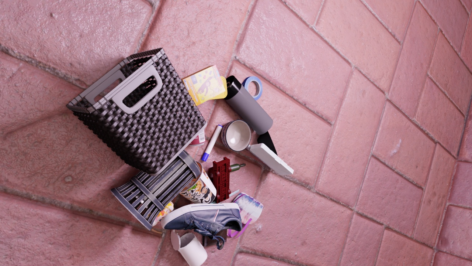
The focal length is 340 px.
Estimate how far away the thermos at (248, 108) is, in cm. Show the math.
Opposite edges: (226, 79), (270, 128)
Physical size across the view ≈ 24.6 cm
Size in the image = √((270 − 226)² + (128 − 79)²) = 66 px
Distance = focal length × physical size / size in the image = 340 × 24.6 / 66 = 126.7 cm
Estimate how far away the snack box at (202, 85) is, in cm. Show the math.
Opposite edges: (189, 94), (225, 78)
Physical size across the view ≈ 12.2 cm
Size in the image = √((225 − 189)² + (94 − 78)²) = 39 px
Distance = focal length × physical size / size in the image = 340 × 12.2 / 39 = 106.4 cm
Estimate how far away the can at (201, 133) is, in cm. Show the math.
Opposite edges: (204, 119), (189, 145)
Physical size across the view ≈ 10.2 cm
Size in the image = √((204 − 189)² + (145 − 119)²) = 30 px
Distance = focal length × physical size / size in the image = 340 × 10.2 / 30 = 115.6 cm
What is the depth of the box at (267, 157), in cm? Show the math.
Opposite edges: (253, 144), (289, 174)
Physical size across the view ≈ 18.1 cm
Size in the image = √((289 − 253)² + (174 − 144)²) = 47 px
Distance = focal length × physical size / size in the image = 340 × 18.1 / 47 = 130.9 cm
